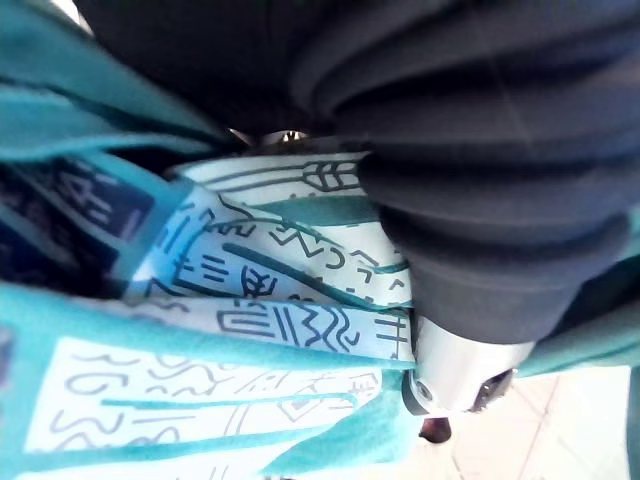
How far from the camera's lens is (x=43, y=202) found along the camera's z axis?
0.063 m

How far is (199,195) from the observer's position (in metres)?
0.075

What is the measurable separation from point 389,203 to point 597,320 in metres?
0.095

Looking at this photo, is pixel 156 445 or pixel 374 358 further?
pixel 374 358

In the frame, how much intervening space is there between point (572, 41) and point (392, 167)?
3.1 centimetres

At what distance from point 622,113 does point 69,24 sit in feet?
0.346

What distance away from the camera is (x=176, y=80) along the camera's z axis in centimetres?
8.2

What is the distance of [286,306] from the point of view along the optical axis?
0.241 feet

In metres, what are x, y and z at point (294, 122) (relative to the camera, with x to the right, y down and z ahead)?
(-0.010, -0.037, 0.087)

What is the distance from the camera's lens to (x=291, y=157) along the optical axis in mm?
78

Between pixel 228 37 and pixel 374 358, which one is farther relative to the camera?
pixel 374 358

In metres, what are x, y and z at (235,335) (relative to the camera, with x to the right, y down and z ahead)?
(-0.020, 0.018, 0.065)

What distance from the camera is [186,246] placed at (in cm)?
7.4

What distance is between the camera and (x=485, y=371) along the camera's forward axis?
8.8 centimetres

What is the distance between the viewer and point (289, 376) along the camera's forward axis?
74 millimetres

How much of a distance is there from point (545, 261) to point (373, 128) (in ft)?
0.140

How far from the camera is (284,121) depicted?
0.288 ft

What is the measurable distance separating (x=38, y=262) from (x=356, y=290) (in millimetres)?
71

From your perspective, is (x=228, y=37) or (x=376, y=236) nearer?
(x=228, y=37)

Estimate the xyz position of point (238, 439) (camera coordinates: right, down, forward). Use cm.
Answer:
(-2.3, 4.7, 7.6)

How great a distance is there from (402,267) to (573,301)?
0.071 meters
